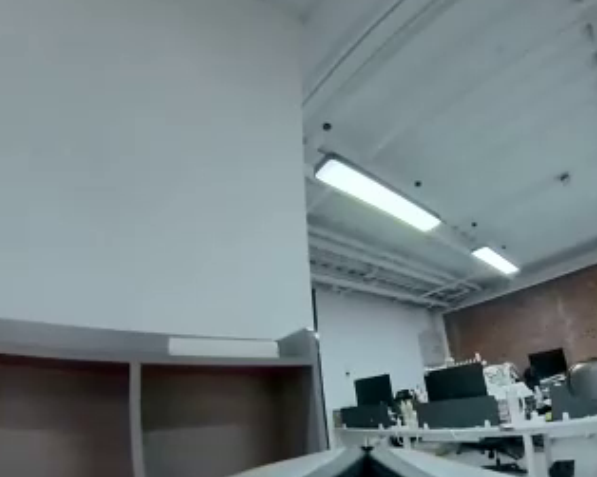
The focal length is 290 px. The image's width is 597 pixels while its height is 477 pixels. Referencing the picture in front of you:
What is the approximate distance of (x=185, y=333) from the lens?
0.461m

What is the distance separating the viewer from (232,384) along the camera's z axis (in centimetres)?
45.2

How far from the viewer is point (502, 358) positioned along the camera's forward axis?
12.394 feet

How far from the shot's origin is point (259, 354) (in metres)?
0.420

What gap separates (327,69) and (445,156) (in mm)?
1199

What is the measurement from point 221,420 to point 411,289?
4715 mm

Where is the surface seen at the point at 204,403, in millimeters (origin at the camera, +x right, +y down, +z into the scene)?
(-163, 257, 412)

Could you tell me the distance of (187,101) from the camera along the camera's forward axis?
0.709 meters

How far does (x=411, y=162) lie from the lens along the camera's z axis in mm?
2273

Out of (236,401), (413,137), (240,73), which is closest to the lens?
(236,401)

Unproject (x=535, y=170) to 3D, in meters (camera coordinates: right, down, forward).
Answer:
(2.135, -0.764, 2.135)

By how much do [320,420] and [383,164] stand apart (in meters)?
2.235

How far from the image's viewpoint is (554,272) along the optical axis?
11.334 ft

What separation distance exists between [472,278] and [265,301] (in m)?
4.688

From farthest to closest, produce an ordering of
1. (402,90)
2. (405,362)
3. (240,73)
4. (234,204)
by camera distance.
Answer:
(405,362), (402,90), (240,73), (234,204)

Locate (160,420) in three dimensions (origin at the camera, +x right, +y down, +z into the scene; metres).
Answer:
(-0.221, 0.259, 0.367)

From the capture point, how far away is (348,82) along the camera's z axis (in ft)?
5.626

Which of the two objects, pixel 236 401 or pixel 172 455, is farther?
pixel 236 401

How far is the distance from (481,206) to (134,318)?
318.7 cm

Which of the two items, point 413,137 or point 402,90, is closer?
point 402,90

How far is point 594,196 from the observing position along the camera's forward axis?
88.95 inches

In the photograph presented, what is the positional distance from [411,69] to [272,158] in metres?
1.359

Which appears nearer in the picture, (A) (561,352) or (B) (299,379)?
(B) (299,379)
